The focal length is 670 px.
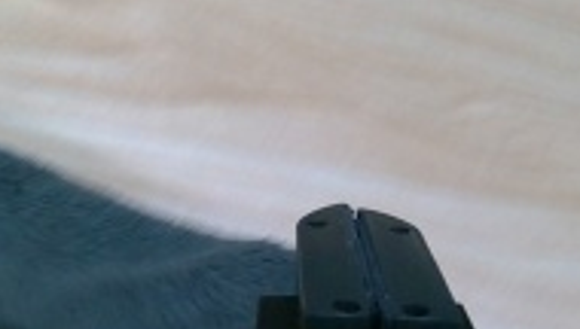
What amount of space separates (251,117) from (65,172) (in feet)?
0.17

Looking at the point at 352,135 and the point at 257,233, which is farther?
the point at 352,135

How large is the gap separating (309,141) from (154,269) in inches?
2.51

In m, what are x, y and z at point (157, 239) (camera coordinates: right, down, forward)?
(-0.031, 0.018, 0.155)

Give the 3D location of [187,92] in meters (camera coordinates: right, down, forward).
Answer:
(-0.029, -0.020, 0.193)

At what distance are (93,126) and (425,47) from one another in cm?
10.5

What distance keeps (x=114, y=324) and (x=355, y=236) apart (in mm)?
52

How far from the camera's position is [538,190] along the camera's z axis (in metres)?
0.18

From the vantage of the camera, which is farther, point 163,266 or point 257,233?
point 257,233

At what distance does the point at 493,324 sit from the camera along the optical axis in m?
0.15

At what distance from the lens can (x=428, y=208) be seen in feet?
0.57

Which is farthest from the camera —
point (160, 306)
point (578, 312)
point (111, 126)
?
point (111, 126)

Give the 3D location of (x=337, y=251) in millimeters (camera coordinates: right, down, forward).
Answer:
(7, 13, 94)

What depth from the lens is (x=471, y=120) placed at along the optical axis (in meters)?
0.20

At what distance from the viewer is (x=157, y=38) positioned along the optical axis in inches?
8.15

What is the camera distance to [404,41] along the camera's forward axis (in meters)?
0.21

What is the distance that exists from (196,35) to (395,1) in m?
0.07

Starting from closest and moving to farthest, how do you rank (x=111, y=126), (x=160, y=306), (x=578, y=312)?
1. (x=160, y=306)
2. (x=578, y=312)
3. (x=111, y=126)

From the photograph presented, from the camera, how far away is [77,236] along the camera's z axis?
5.79 inches

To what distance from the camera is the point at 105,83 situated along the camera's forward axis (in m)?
0.19

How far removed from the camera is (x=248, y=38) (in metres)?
0.21

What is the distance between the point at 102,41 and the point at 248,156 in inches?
2.44
